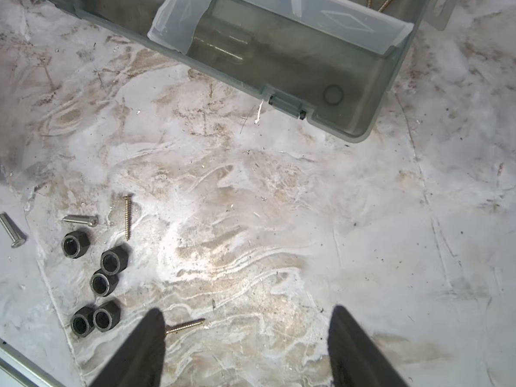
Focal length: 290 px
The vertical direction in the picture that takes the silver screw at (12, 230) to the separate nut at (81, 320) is down.
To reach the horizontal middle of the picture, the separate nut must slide right.
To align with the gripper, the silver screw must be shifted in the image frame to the right.
